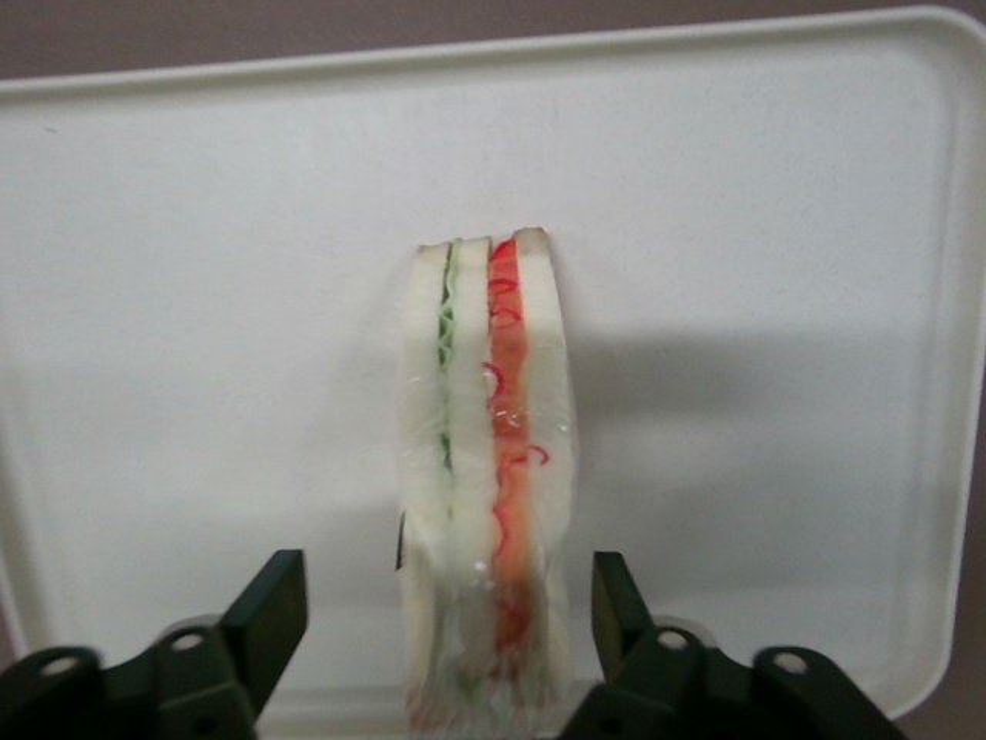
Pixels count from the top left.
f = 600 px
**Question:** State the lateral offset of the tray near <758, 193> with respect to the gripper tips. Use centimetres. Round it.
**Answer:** Right 10 cm

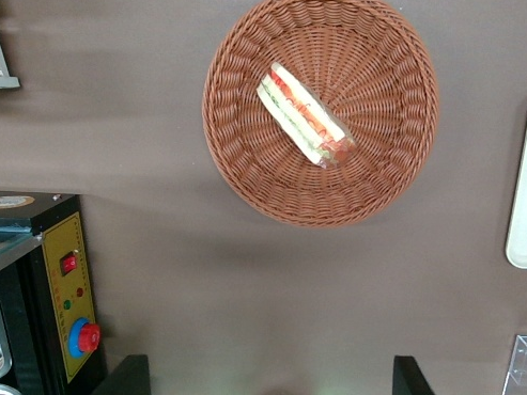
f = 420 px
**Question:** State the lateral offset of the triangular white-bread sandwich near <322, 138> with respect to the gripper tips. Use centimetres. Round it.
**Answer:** Right 3 cm

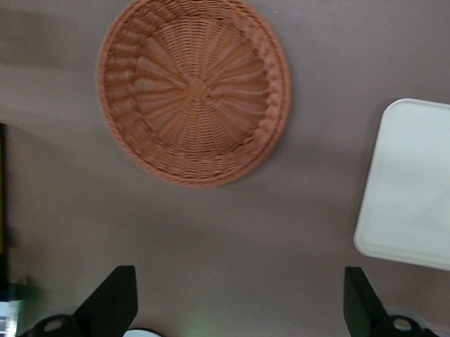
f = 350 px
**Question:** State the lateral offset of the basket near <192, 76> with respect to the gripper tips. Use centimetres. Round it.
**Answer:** Left 10 cm

